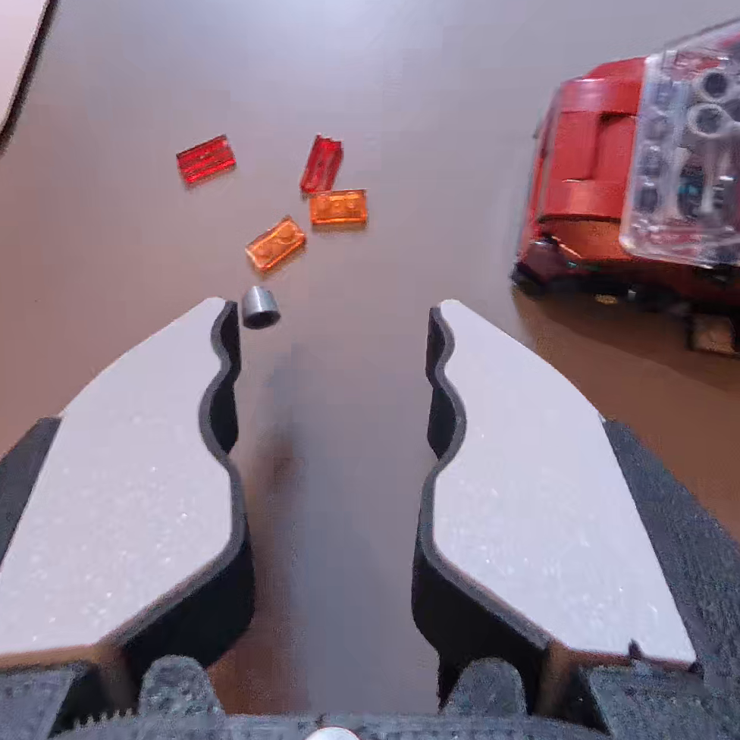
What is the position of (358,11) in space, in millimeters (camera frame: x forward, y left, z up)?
(181, 5, 109)

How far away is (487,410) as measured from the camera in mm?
96

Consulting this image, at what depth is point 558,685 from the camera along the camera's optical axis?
6.6 cm

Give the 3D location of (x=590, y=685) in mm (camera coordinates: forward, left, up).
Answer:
(63, -21, -31)

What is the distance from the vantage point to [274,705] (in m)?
0.158

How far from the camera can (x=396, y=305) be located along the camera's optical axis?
0.558 ft

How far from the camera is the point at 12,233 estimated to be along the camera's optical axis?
17.5 centimetres

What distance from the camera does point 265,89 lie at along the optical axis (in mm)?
179

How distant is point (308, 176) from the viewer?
17.2cm

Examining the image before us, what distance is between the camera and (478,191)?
173 mm

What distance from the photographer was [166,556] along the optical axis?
2.79 inches
